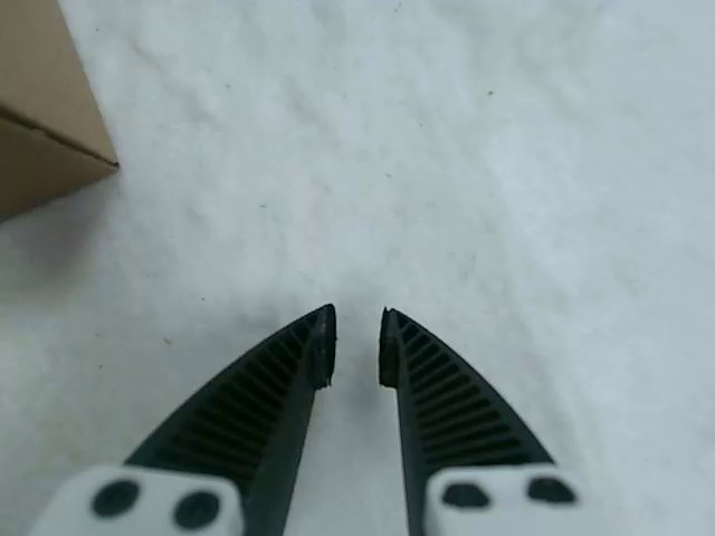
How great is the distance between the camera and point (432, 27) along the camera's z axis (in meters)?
0.158

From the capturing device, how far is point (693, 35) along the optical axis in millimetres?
153

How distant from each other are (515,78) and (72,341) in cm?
15.9

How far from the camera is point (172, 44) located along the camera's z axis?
6.39 inches

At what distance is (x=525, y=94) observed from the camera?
0.507ft

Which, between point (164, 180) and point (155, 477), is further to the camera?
point (164, 180)

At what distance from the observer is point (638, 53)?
0.154m

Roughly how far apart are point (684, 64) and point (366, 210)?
10.6cm

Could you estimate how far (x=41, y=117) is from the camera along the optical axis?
11.9 centimetres

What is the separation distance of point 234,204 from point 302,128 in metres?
0.032

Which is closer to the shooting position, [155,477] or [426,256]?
[155,477]

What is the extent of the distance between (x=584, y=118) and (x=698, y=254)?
0.052 m

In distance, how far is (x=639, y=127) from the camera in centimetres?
15.2

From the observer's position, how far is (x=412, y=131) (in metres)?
0.155

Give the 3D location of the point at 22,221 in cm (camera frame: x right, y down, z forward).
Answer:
(-11.0, -1.5, 16.1)

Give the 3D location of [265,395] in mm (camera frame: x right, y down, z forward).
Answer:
(-21, 26, 104)

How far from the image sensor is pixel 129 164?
0.160 m

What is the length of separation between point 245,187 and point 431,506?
114 millimetres

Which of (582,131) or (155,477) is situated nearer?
(155,477)

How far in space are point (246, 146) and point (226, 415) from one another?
9.2cm

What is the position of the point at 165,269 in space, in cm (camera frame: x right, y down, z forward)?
(-6.2, 0.0, 15.7)
